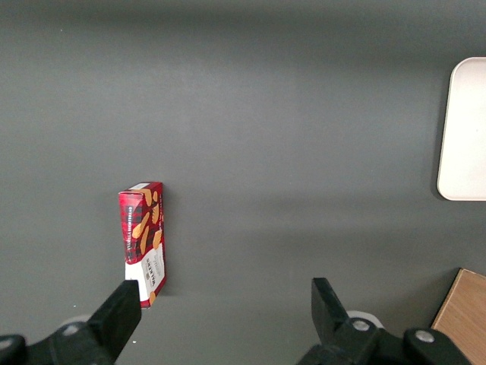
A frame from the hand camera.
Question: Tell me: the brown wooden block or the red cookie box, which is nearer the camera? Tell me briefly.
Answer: The red cookie box.

